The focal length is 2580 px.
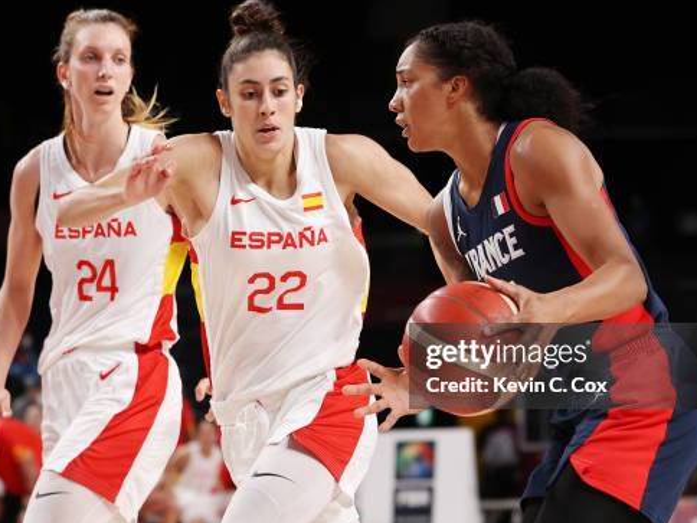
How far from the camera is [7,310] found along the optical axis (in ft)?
30.9

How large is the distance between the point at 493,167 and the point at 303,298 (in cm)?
145

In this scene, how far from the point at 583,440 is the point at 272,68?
2269 millimetres

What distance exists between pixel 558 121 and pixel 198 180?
1.68m

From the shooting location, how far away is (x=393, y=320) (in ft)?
92.8

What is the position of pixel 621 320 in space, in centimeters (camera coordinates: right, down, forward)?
(68, 15, 640)

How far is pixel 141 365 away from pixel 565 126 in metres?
2.69

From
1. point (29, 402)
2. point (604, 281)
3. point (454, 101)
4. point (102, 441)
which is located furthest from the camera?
point (29, 402)

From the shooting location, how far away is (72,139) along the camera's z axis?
959cm

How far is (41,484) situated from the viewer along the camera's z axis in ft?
27.1

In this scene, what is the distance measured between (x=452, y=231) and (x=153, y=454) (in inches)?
72.5

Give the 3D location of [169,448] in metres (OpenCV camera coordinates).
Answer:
(-0.62, 0.65, 8.99)

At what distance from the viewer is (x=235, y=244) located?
7924 mm

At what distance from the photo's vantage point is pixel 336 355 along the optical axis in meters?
7.95

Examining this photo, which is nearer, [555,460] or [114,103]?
[555,460]

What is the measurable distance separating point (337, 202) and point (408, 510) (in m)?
12.5

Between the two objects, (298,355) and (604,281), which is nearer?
(604,281)

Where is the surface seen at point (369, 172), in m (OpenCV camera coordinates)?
(0.07, -0.29, 8.33)

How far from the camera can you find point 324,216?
8094 millimetres

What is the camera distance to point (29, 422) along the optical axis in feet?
56.4

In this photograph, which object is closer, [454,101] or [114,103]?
[454,101]

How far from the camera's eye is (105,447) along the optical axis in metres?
8.49

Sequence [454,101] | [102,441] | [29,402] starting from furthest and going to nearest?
[29,402] > [102,441] > [454,101]
